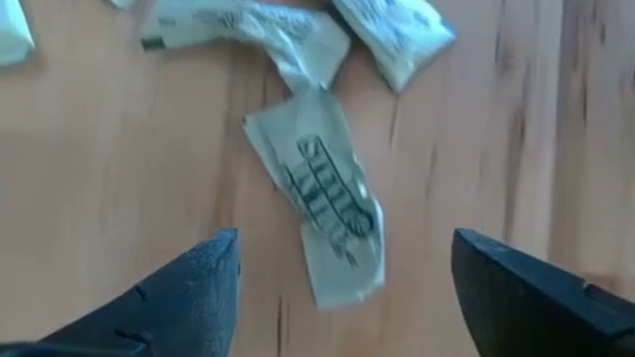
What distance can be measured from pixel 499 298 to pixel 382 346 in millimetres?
50

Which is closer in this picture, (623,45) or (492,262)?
(492,262)

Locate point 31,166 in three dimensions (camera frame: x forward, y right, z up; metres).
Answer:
(0.132, -0.084, 0.003)

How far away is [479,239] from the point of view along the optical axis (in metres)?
0.099

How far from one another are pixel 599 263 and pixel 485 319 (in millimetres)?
57

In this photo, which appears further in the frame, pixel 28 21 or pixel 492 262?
pixel 28 21

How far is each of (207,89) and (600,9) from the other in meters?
0.118

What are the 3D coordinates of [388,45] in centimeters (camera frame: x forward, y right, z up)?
(12.5, 1.9, 3.7)

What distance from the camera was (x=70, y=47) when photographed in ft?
0.441

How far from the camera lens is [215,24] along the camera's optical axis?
0.122m

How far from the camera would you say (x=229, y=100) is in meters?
0.132

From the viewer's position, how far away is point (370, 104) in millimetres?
132

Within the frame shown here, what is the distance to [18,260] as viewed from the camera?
0.129 meters

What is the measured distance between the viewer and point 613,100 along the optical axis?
0.427 ft

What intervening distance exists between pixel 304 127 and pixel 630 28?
99 millimetres

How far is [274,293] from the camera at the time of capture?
0.127 m

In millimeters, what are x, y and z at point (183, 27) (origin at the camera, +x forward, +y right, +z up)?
(125, -37, 42)

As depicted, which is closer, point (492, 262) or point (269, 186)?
point (492, 262)

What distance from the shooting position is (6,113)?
13.3 cm

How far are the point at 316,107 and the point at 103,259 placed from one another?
0.075 m

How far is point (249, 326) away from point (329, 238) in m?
0.033
